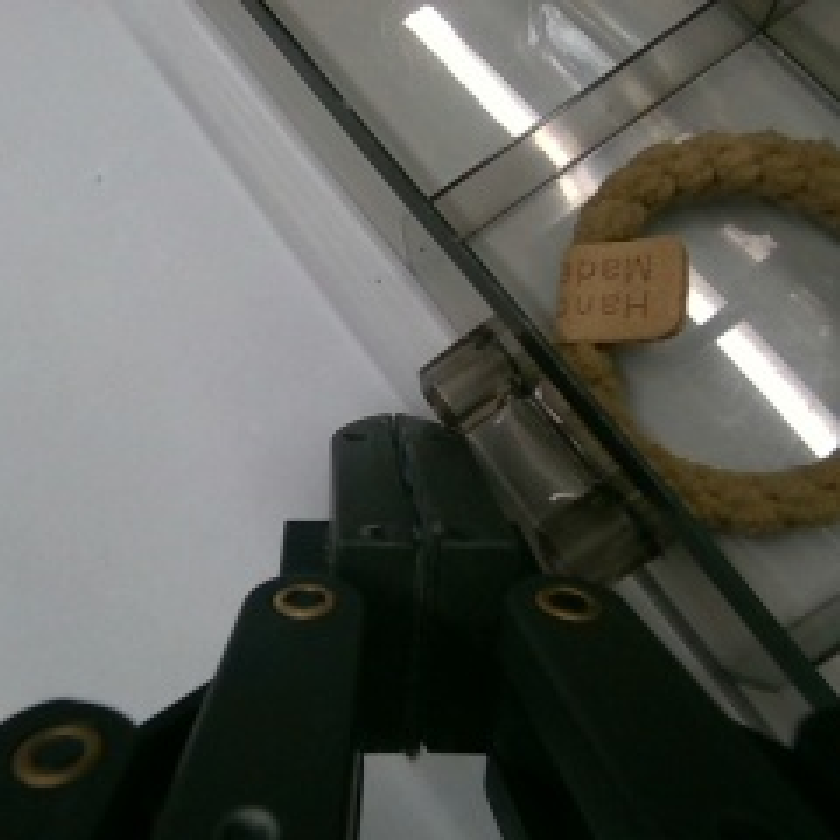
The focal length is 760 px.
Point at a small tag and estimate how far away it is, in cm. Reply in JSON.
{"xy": [628, 281], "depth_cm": 10.1}
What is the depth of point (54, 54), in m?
0.147
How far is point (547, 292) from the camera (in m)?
0.115
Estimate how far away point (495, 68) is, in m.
0.127
